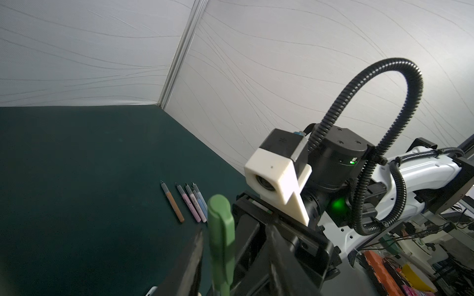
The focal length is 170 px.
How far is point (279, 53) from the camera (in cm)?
62.4
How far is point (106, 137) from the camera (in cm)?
47.0
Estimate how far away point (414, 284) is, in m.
0.562
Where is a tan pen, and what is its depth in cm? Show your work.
Pixel: (163, 185)
Opposite edges: (161, 180), (183, 221)
Size in pixels = √((183 − 161)² + (221 − 180)²) = 47 px
Real size ≈ 12.1 cm
Depth = focal length × real size / size in pixels = 170 × 12.1 / 47 = 43.8 cm
